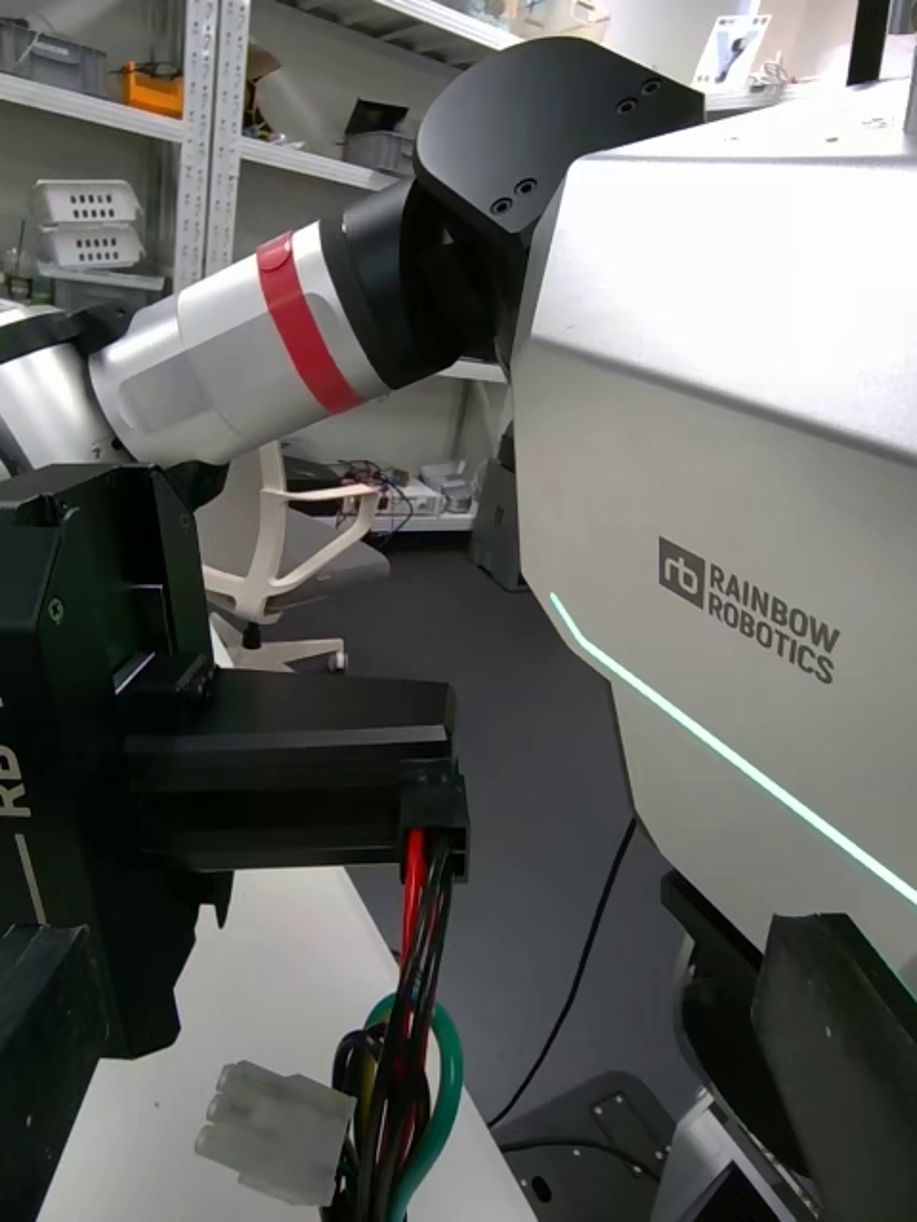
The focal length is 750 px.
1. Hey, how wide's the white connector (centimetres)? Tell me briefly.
It measures about 2.1 cm.
